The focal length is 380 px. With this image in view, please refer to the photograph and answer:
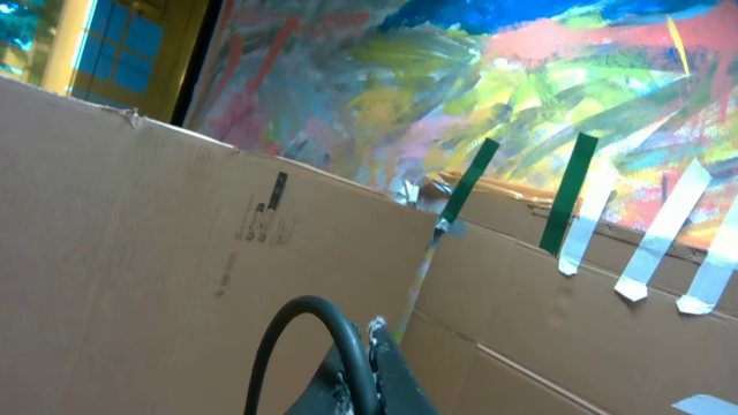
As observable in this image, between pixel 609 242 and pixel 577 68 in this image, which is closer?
pixel 609 242

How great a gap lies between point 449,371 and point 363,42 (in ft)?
3.921

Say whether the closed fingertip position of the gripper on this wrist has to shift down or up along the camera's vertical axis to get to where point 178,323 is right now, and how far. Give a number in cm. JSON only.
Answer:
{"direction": "down", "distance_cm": 14.0}

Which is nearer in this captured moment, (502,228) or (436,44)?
(502,228)

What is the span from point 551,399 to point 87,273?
3.262 feet

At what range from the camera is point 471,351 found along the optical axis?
3.421ft

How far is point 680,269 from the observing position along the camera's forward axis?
0.808m

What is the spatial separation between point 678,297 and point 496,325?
0.407 metres

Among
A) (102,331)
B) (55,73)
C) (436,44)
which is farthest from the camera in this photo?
(55,73)

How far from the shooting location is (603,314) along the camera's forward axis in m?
0.877

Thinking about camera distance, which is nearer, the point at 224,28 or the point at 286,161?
the point at 286,161

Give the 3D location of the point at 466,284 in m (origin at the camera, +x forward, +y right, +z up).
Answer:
(1.077, 0.277, -0.218)

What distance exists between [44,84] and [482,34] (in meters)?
2.160

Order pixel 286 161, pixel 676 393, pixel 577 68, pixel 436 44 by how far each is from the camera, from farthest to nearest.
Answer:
pixel 436 44, pixel 577 68, pixel 676 393, pixel 286 161

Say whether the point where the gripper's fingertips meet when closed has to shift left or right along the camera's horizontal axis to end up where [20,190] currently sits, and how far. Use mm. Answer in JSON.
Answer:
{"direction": "left", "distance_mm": 351}

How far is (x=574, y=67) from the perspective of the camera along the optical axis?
982 millimetres

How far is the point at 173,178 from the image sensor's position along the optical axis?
0.490 m

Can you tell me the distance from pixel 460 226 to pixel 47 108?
37.67 inches

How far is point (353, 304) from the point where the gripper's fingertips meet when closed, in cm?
84.1

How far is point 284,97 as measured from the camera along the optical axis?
1.687 metres

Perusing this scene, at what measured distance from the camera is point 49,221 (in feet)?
1.309

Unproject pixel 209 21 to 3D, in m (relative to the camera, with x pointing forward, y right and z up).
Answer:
(2.195, -0.950, 1.105)

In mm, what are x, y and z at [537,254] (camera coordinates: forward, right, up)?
(978, 439, -120)

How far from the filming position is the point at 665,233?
832 mm

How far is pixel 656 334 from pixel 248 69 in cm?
191.4

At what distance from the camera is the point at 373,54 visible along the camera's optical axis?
140.2 cm

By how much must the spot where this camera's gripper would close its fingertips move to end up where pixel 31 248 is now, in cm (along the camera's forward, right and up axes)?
(29.9, -35.9, -0.9)
